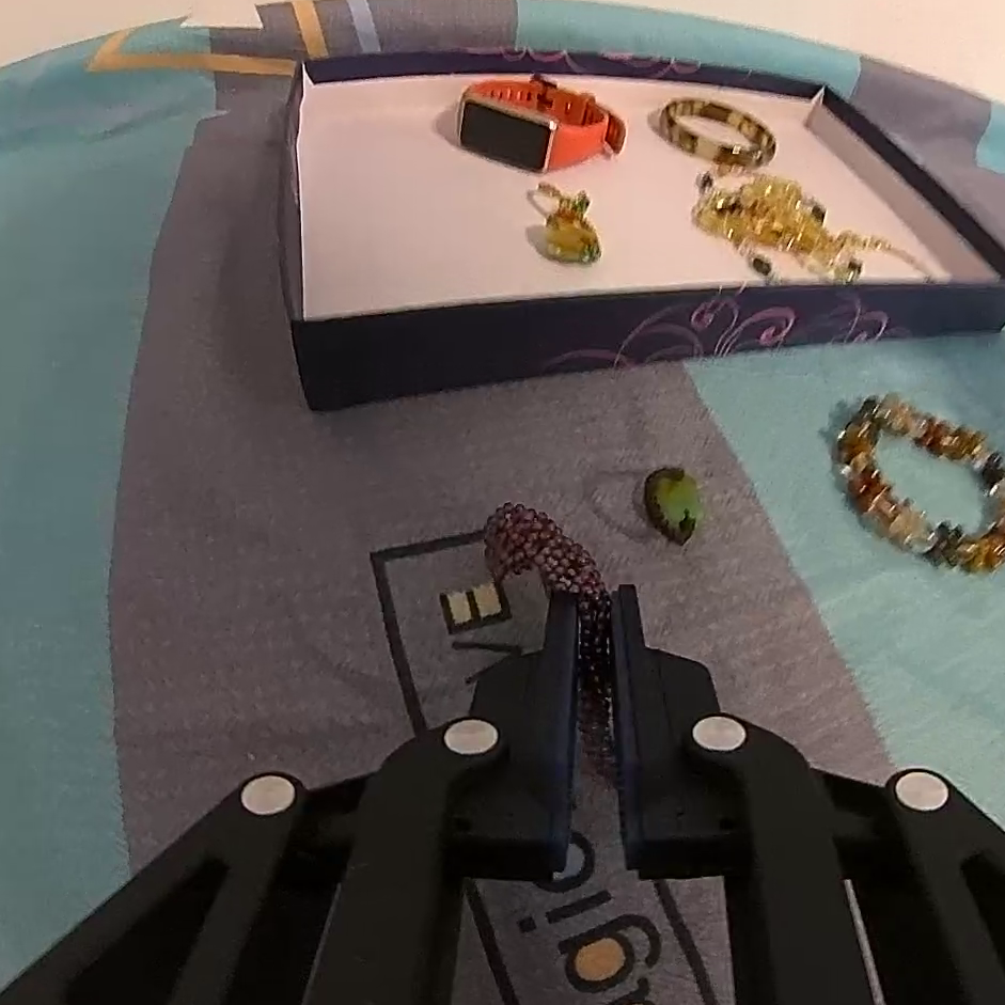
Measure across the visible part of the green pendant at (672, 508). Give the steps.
True size ≈ 2.0 cm
Edges: (666, 467), (679, 544)
Apparent size = √((679 - 666)² + (544 - 467)²) = 78 px
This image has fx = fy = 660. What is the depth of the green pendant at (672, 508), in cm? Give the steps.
Distance = focal length · true size / apparent size = 660 · 2.0 / 78 = 16.9 cm
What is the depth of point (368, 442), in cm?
16.2
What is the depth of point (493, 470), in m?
0.16
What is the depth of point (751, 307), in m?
0.19
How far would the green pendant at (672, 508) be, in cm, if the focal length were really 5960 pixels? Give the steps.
Distance = focal length · true size / apparent size = 5960 · 2.0 / 78 = 152.8 cm
